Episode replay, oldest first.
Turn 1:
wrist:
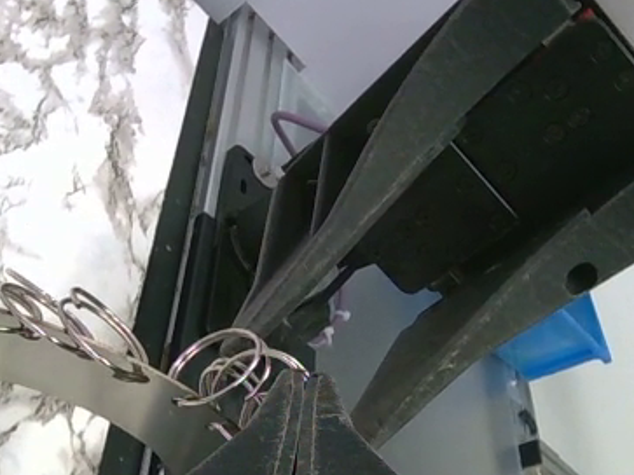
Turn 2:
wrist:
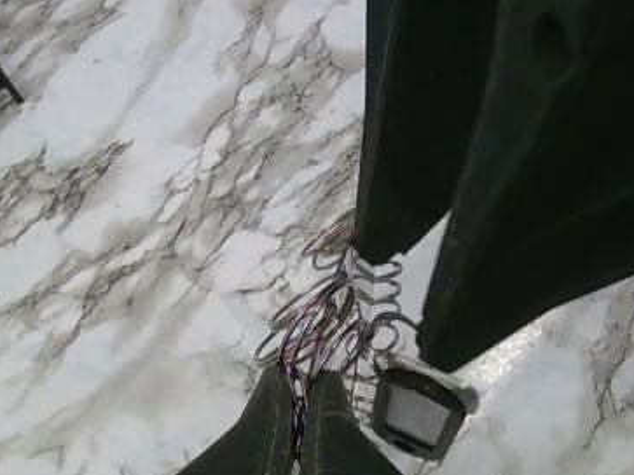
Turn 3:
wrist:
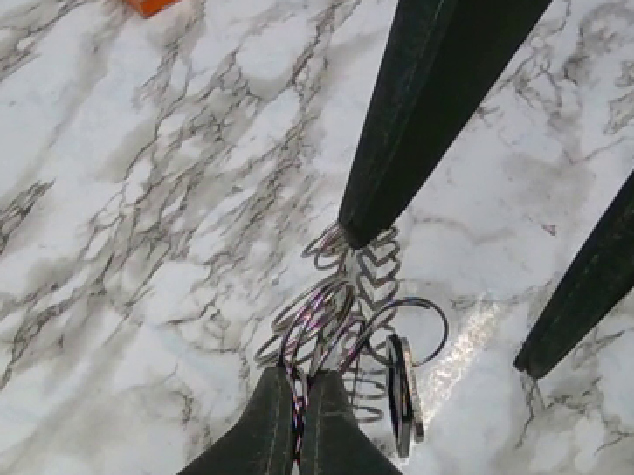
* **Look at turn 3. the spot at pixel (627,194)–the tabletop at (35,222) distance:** 39 centimeters.
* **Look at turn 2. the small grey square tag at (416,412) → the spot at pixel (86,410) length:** 24 centimeters.
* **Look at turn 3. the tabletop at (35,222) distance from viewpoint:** 42 centimeters.
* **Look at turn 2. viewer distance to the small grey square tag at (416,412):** 16 centimeters.
